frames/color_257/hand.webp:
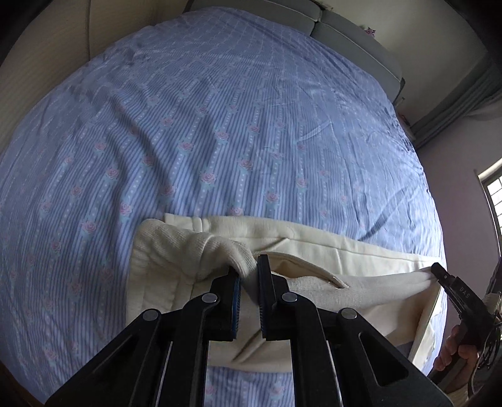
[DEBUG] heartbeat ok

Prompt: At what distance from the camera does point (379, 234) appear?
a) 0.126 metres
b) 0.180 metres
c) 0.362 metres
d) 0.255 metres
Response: c

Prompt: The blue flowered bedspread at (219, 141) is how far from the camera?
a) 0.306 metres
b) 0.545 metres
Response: a

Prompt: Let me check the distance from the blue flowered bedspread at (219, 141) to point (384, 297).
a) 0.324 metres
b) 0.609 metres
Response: a

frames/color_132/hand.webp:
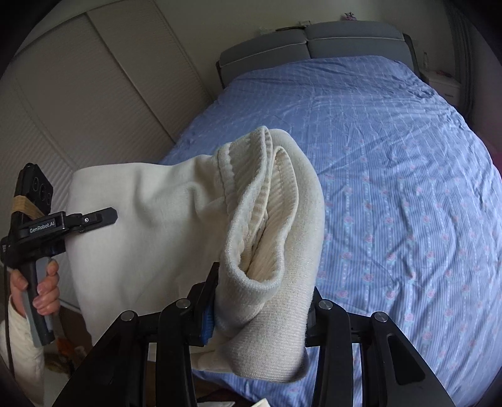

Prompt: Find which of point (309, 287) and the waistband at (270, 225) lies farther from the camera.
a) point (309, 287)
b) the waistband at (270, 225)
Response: b

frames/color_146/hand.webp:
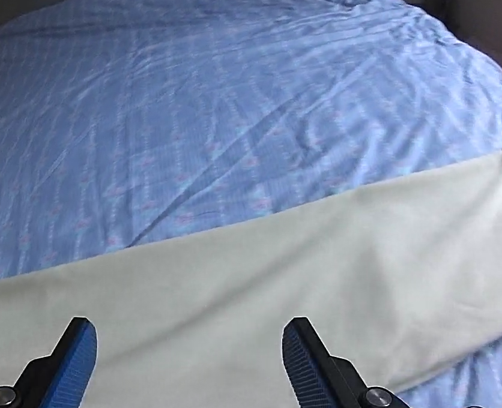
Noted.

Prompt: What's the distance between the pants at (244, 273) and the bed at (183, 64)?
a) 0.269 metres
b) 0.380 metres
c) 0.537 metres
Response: c

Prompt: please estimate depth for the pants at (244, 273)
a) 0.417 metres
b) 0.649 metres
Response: a

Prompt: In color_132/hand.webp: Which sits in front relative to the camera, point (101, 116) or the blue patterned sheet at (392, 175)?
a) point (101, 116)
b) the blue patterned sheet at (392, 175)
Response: b

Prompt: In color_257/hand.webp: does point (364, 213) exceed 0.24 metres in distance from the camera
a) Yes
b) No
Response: a

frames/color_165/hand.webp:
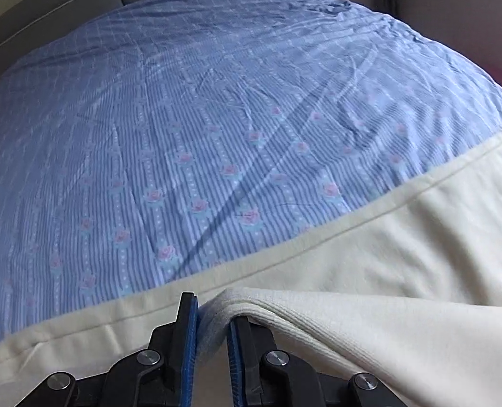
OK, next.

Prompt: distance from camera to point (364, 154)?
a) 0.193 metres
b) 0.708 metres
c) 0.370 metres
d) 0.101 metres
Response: c

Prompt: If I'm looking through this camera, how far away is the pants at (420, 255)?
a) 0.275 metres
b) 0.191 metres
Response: a

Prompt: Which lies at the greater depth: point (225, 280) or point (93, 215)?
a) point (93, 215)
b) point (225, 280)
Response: a

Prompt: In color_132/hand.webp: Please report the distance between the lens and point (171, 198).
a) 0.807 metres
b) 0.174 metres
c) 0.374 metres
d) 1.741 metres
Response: b

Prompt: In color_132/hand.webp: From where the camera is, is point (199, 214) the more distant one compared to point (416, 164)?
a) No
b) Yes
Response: a

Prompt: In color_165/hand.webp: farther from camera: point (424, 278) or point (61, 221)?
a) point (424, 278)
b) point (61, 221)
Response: b

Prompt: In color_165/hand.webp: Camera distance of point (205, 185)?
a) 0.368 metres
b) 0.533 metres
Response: a

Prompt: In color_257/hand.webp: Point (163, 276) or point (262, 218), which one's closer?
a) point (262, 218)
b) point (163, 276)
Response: b

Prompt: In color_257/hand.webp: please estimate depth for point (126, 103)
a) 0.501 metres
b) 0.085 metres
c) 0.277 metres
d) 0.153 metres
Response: c

